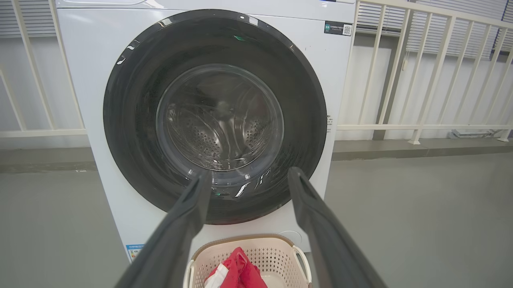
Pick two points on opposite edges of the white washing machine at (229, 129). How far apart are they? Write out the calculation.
True span ≈ 57.1 cm
Edge pixels: (87, 129), (335, 129)
Apparent span = 335 − 87 = 248 px
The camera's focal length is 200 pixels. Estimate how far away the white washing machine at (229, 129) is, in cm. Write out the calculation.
Distance = focal length × true span ÷ apparent span = 200 × 57.1 ÷ 248 = 46.0 cm
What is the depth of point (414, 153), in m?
1.42
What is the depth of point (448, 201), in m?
0.91
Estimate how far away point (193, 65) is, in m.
0.40
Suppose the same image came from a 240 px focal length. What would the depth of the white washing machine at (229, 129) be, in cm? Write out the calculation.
Distance = focal length × true span ÷ apparent span = 240 × 57.1 ÷ 248 = 55.3 cm
